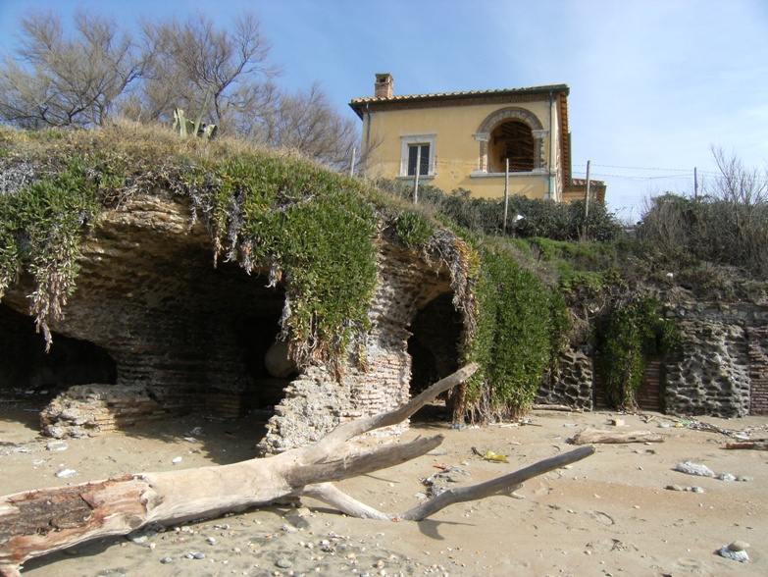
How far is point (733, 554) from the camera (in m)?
4.85
